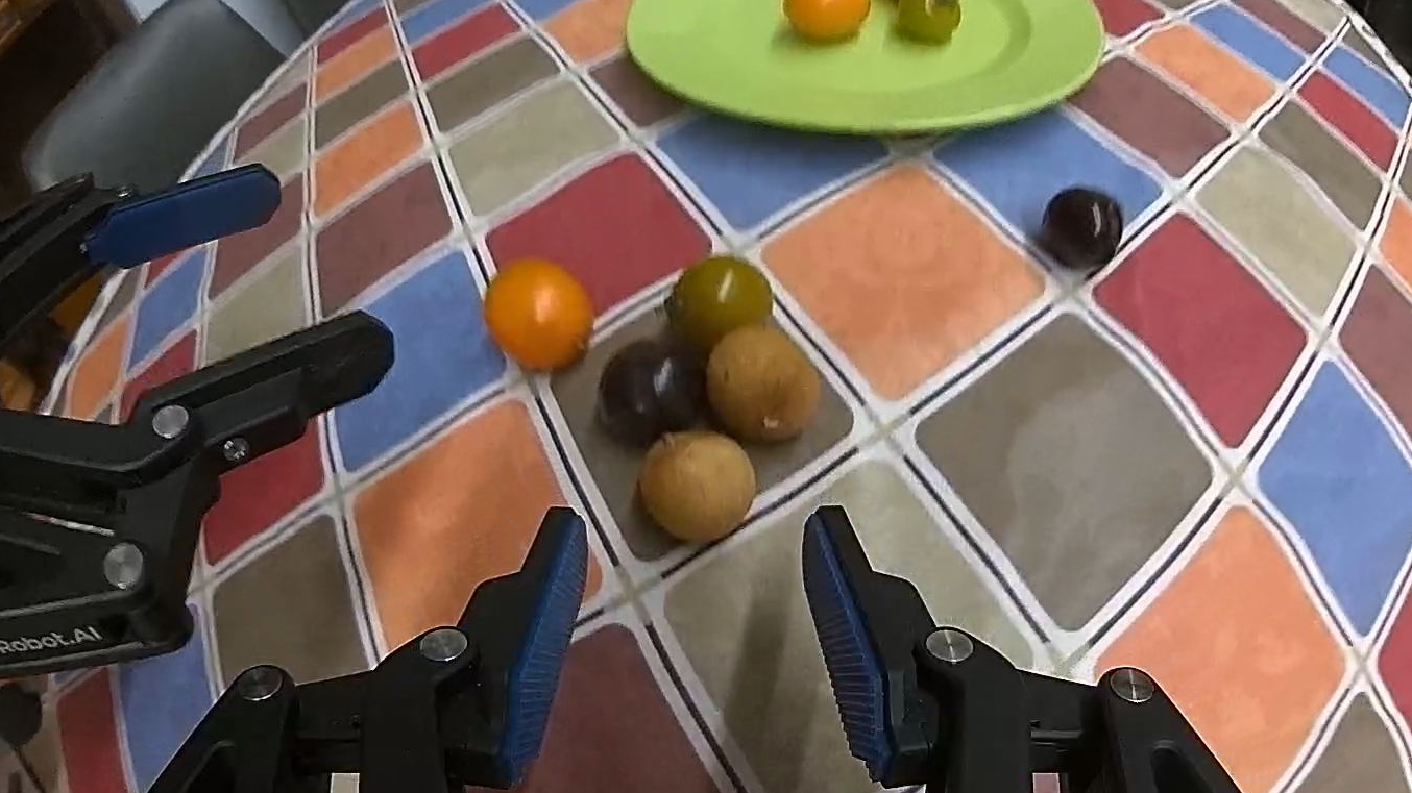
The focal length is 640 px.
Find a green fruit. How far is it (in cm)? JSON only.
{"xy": [716, 297], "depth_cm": 16.6}
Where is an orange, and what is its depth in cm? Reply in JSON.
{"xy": [537, 312], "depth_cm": 17.6}
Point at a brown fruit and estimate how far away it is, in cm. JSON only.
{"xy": [763, 381], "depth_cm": 14.9}
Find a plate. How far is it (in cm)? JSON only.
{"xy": [711, 33], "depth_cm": 27.1}
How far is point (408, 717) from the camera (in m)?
0.064
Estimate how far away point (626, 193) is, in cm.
23.1
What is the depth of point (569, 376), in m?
0.191
